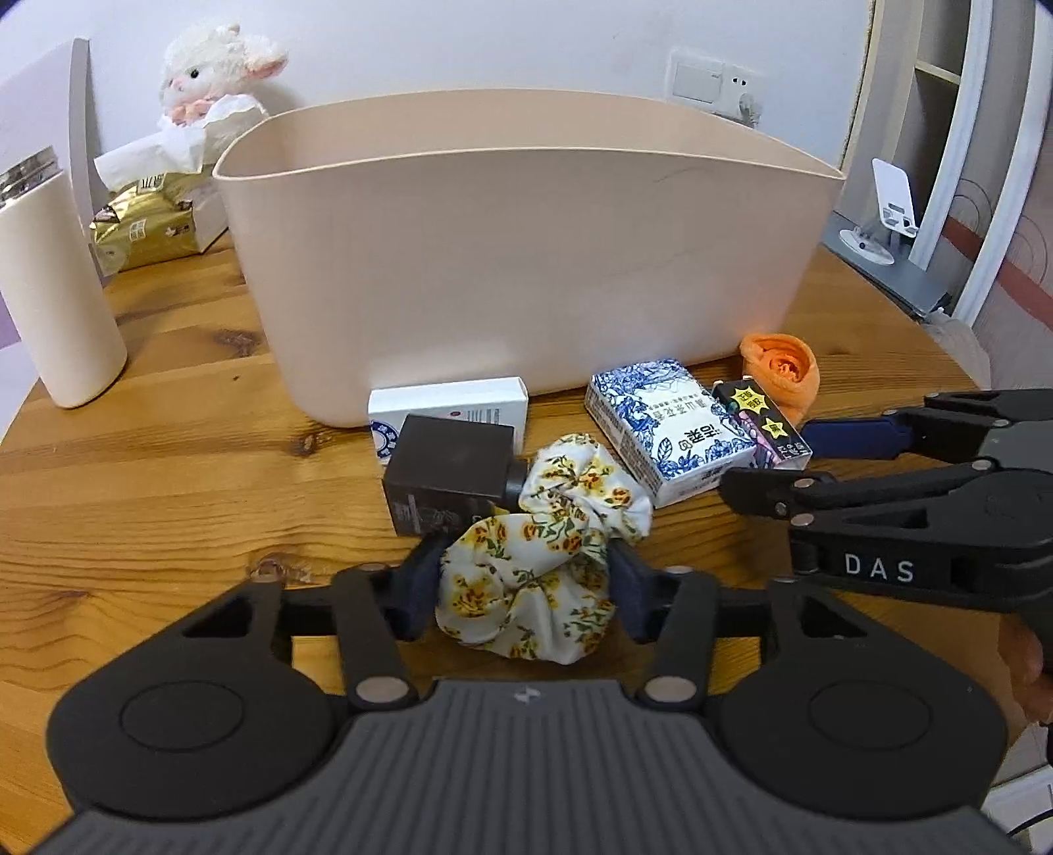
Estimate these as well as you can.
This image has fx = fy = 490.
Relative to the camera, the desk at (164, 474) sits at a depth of 179 mm.
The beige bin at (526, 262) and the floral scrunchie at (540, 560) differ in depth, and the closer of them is the floral scrunchie.
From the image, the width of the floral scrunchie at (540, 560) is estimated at 46 mm.
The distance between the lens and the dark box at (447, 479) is 151 mm.
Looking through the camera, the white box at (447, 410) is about 179 mm away.
